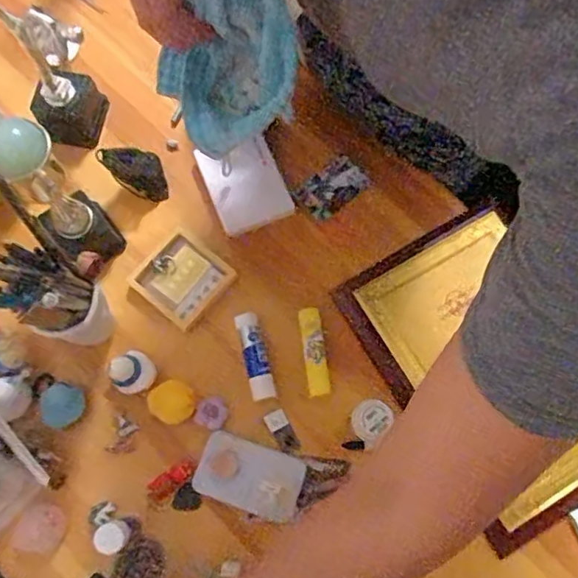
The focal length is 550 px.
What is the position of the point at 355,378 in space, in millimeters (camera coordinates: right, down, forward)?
(73, 99, 608)

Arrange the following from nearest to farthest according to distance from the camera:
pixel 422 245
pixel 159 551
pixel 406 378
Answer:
1. pixel 159 551
2. pixel 406 378
3. pixel 422 245

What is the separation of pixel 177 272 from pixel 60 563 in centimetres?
32.8

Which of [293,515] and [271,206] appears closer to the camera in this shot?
[293,515]

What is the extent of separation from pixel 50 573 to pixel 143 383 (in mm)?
210

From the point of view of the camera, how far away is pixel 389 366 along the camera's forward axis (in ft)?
1.99

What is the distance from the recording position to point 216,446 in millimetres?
569

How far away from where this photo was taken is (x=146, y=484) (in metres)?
0.58

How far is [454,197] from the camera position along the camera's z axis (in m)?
0.67

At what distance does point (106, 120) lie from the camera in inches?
27.32

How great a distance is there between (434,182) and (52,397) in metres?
0.50

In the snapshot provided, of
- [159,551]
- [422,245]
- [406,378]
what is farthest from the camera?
[422,245]

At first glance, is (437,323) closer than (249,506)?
No

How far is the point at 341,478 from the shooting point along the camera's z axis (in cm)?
57.2

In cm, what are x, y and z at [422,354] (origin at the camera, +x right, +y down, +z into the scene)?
(14.6, 7.2, 60.6)

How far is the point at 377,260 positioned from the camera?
0.67 meters

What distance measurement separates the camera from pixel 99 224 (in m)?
0.61

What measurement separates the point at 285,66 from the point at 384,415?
0.33m

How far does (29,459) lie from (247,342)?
246 mm

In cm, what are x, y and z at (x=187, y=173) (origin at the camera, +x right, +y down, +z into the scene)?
(-12.4, -14.1, 68.1)

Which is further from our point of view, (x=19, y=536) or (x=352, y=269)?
(x=352, y=269)

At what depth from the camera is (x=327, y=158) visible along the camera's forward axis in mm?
685
